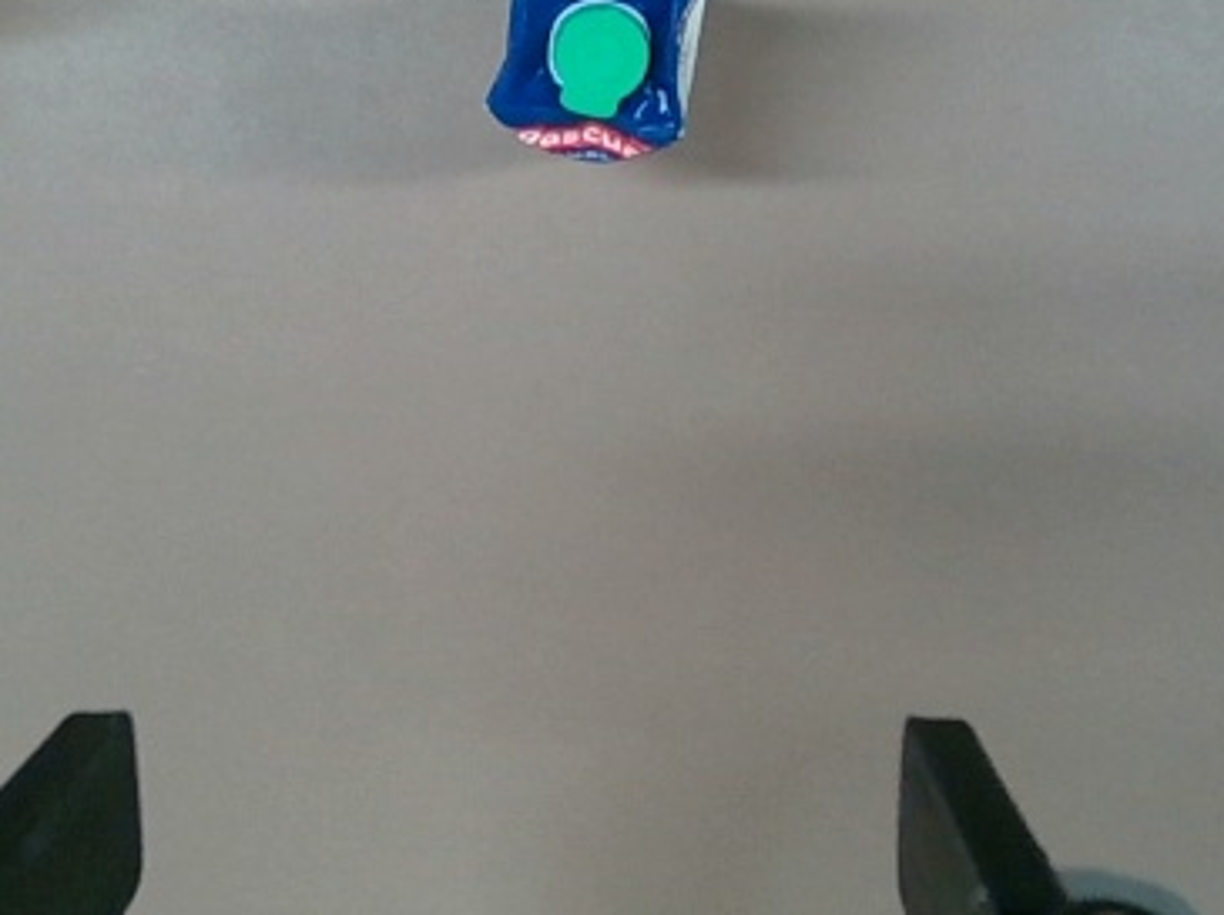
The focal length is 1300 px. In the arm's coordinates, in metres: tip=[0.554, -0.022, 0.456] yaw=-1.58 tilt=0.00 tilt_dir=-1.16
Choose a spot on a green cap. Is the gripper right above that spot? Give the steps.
Green cap: pixel (601, 38)
Where the gripper would land: (576, 360)
Gap right in the image: about 0.014 m
Gap up in the image: about 0.127 m
Image right, in the arm's axes = (cos(yaw), sin(yaw)) = (cos(-1.58), sin(-1.58)) = (-0.009, -1.000)
Image up, in the arm's axes = (-sin(yaw), cos(yaw)) = (1.000, -0.009)
Move = gap right * image right + gap up * image up = 0.014 * (-0.009, -1.000) + 0.127 * (1.000, -0.009) = (0.127, -0.015) m
New position = tip + move = (0.554, -0.022) + (0.127, -0.015) = (0.681, -0.037) m
Distance to move = sqrt(0.127^2 + (-0.015)^2) = 0.128 m
Lined up (within 0.02 m)? 0.128 >= 0.02, so no
